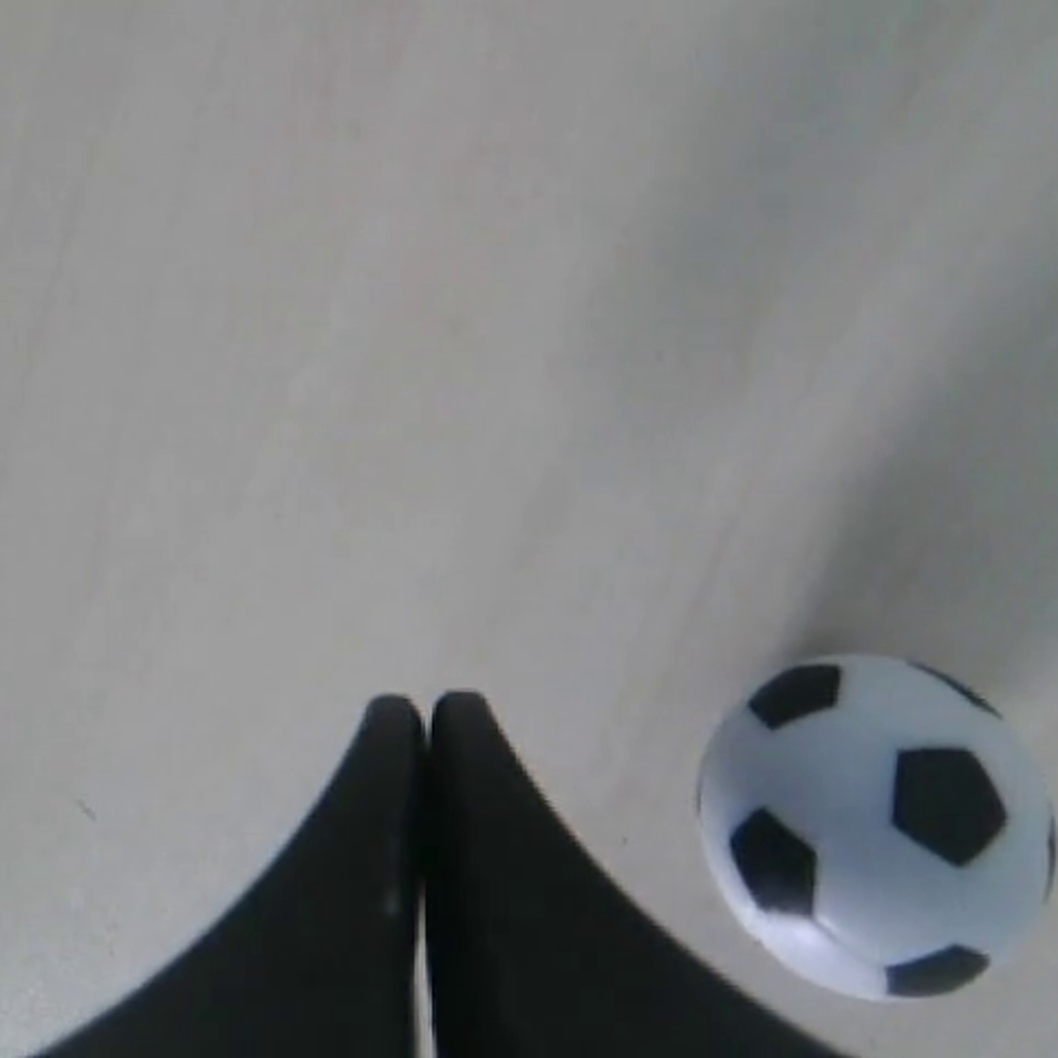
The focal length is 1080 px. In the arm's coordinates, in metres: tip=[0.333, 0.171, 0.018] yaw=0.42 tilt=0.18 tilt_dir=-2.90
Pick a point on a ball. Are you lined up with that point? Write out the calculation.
Ball: pixel (876, 821)
Spot straight below the gripper: (461, 668)
Error right in the image ≈ 0.044 m
Error up in the image ≈ 0.008 m, ignoring height (the point only appears below the landing spot because of the viewpoint)
Image right, in the arm's axes = (cos(yaw), sin(yaw)) = (cos(0.42), sin(0.42)) = (0.913, 0.408)
Image up, in the arm's axes = (-sin(yaw), cos(yaw)) = (-0.408, 0.913)
Move = error right × image right + error up × image up = 0.044 × (0.913, 0.408) + 0.008 × (-0.408, 0.913) = (0.037, 0.025) m
Target = tip + move = (0.333, 0.171) + (0.037, 0.025) = (0.370, 0.196) m
Length of the move = √(0.037² + 0.025²) = 0.045 m
Lined up (within 0.02 m)? 0.045 ≥ 0.02, so no
